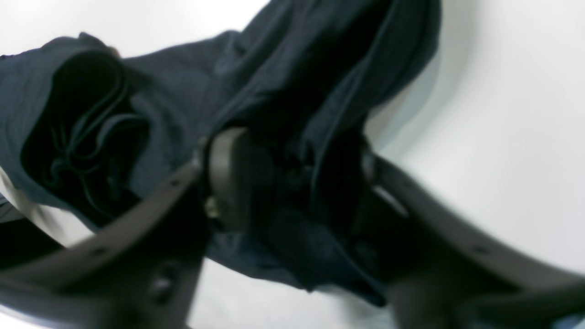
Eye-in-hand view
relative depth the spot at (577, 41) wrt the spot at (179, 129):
-5.3 cm
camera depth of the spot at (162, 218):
6.6 cm
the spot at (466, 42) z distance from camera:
8.5 cm
